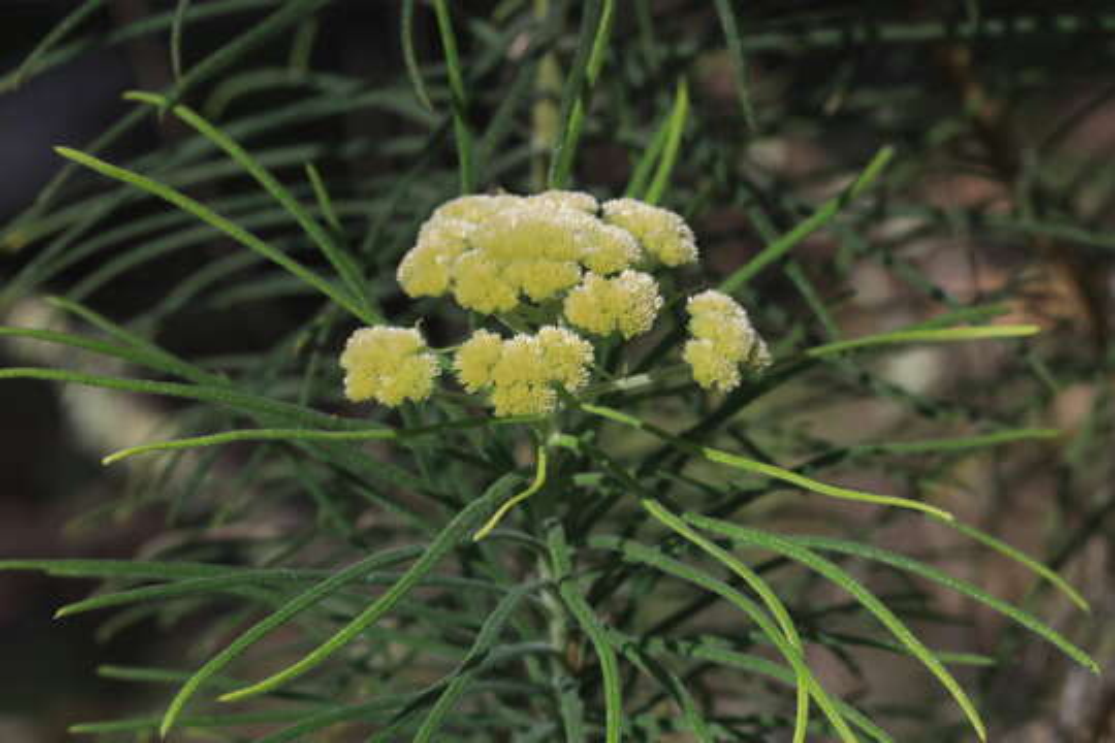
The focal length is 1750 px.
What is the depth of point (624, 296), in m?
0.275
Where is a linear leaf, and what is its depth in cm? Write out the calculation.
Position in the image: (389, 595)
Edges: (221, 700), (515, 479)
Span in pixels = √((515 - 221)² + (700 - 479)²) = 368 px
True span ≈ 5.4 cm
Distance from the camera = focal length · true span / span in pixels = 1750 · 5.4 / 368 = 25.7 cm
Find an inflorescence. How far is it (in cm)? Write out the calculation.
Position in the image: (544, 294)
Edges: (349, 339), (729, 298)
Span in pixels = √((729 - 349)² + (339 - 298)²) = 382 px
True span ≈ 6.0 cm
Distance from the camera = focal length · true span / span in pixels = 1750 · 6.0 / 382 = 27.5 cm
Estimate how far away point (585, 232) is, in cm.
27.9
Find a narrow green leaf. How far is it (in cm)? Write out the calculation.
Position in the image: (312, 434)
Edges: (102, 463), (531, 422)
Span in pixels = √((531 - 102)² + (463 - 422)²) = 431 px
True span ≈ 6.3 cm
Distance from the camera = focal length · true span / span in pixels = 1750 · 6.3 / 431 = 25.6 cm
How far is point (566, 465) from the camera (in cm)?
31.2
